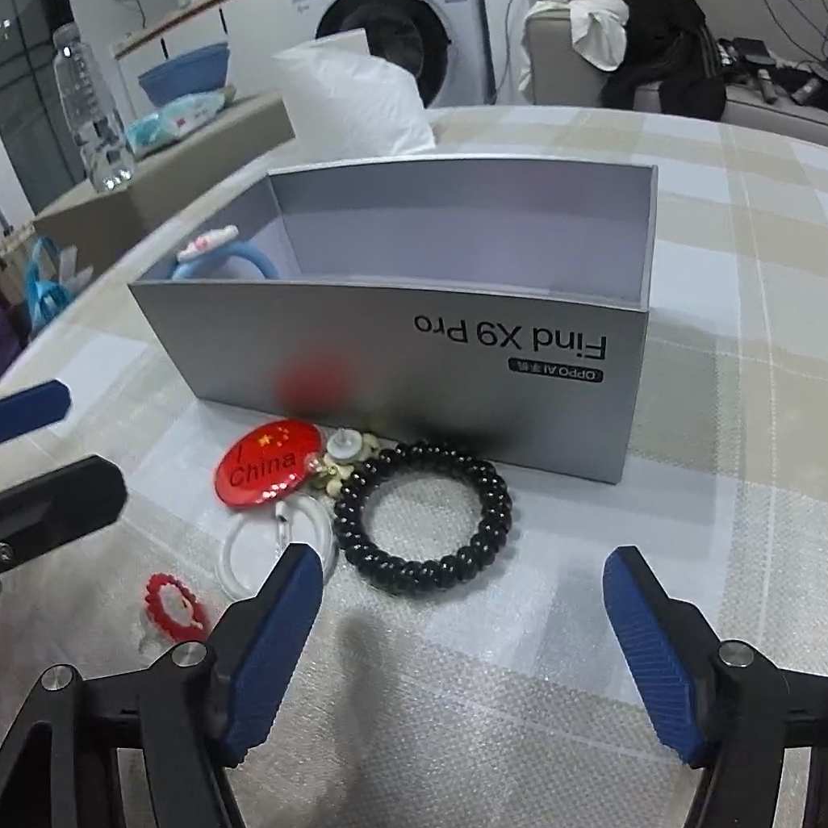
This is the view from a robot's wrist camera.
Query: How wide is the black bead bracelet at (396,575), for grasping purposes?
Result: 0.052 meters
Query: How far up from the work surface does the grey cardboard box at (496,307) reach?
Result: 0.062 meters
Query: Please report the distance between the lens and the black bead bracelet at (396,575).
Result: 0.125 meters
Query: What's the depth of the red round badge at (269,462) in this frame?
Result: 0.156 meters
